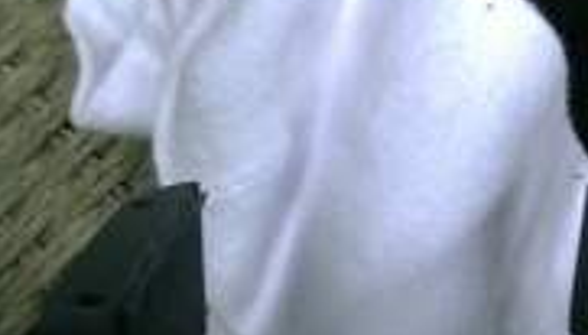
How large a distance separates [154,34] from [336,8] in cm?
4.1

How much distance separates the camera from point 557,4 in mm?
156

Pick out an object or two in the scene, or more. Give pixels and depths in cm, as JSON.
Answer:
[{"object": "crumpled white cloth sock", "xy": [371, 239], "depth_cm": 11.9}]

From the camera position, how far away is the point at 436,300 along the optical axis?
11.9cm

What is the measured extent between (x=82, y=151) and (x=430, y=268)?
3.72 inches

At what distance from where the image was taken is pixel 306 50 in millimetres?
124

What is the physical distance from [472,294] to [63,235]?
102mm

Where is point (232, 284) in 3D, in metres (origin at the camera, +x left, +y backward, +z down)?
(0.011, -0.131, 0.022)

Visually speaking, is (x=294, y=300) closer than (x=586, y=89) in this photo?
Yes

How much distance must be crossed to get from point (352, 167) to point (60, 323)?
6.1 centimetres

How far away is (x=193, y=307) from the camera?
99 millimetres

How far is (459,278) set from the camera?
119 mm

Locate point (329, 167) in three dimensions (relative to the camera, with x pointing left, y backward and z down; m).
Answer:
(-0.006, -0.124, 0.000)

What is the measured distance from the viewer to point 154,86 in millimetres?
146

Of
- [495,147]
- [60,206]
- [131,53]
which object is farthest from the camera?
[60,206]

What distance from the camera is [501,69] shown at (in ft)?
0.374

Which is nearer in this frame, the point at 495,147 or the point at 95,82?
the point at 495,147

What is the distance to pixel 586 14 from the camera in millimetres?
156
